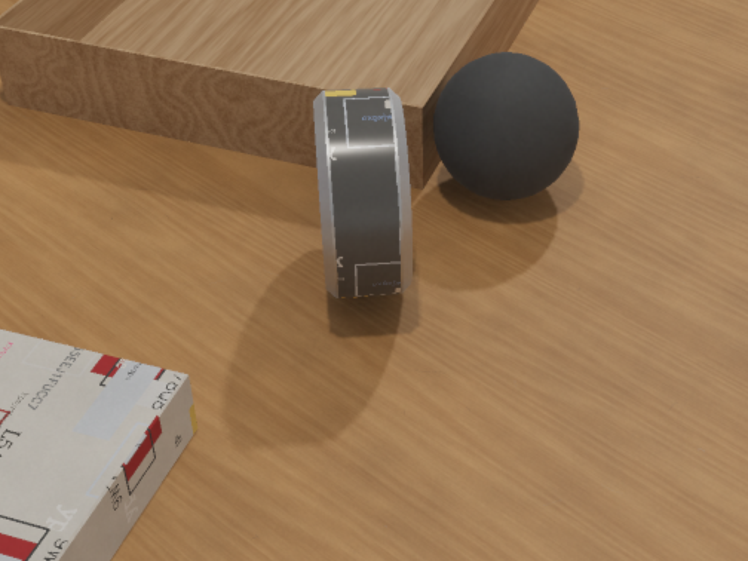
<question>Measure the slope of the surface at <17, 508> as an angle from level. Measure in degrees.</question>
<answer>0 degrees</answer>
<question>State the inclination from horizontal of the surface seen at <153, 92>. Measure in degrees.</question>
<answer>90 degrees</answer>
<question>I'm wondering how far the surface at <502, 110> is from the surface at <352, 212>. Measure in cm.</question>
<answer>10 centimeters</answer>
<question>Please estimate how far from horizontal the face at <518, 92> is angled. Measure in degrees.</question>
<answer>32 degrees</answer>
